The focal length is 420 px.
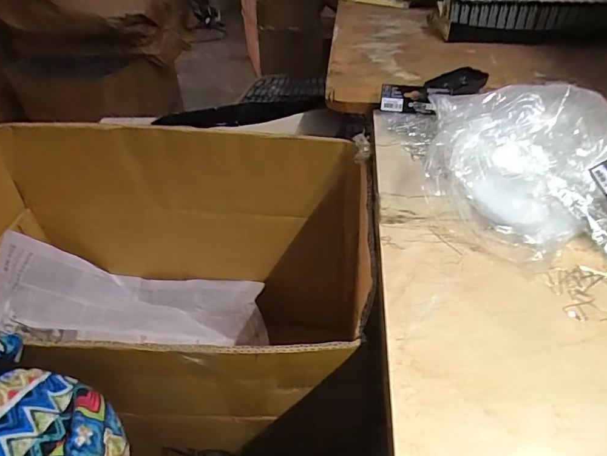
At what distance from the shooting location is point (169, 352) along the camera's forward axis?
38.7 centimetres

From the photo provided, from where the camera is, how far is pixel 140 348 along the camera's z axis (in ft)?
1.273

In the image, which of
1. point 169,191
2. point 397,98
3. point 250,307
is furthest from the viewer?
point 250,307

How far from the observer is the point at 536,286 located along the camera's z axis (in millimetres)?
381

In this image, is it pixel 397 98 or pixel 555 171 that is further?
pixel 397 98

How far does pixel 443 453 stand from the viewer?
0.905 feet

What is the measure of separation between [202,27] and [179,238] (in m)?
2.166

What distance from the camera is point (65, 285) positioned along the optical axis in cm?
79.6

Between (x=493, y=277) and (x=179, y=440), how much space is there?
43.2cm

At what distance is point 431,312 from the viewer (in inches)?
14.28

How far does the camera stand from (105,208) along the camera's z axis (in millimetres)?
773

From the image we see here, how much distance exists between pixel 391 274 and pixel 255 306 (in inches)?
18.22

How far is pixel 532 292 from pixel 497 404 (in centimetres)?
12.4

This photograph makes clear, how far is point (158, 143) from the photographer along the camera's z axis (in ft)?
2.132

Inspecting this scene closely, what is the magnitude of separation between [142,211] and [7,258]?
0.216 metres

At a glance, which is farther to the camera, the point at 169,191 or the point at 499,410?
the point at 169,191

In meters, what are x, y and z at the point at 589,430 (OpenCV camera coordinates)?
(0.199, 0.141, 0.284)

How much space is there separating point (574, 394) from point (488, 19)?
27.62 inches

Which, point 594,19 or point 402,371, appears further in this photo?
point 594,19

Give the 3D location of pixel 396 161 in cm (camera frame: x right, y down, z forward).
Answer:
(11.9, -8.5, 53.7)

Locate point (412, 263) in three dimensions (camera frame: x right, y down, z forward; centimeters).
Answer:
(10.6, 3.5, 40.6)

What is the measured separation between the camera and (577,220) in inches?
16.51

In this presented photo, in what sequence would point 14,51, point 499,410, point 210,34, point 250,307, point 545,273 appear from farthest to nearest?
1. point 210,34
2. point 14,51
3. point 250,307
4. point 545,273
5. point 499,410
